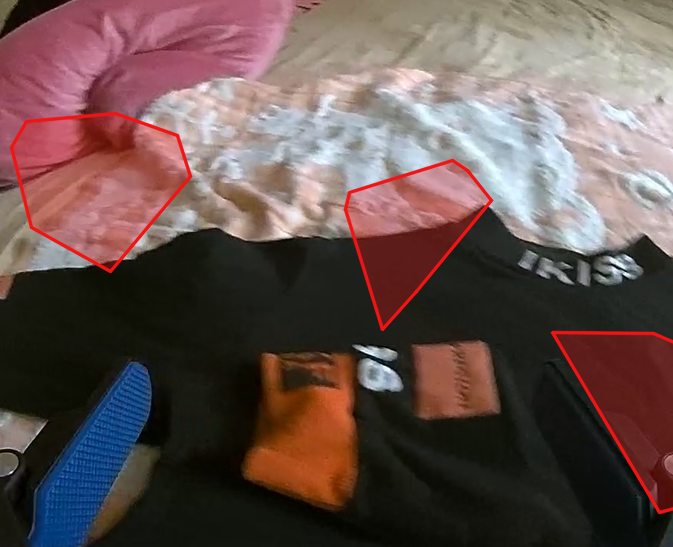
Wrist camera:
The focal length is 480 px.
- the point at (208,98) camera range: 52.7 cm
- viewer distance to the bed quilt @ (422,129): 46.4 cm
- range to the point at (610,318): 25.9 cm
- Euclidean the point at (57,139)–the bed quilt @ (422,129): 44.5 cm
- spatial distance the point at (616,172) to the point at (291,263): 32.0 cm
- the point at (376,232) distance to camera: 35.1 cm
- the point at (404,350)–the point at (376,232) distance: 11.7 cm
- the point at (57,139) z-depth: 50.6 cm
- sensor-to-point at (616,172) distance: 39.0 cm
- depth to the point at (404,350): 26.2 cm
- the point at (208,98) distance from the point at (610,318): 48.5 cm
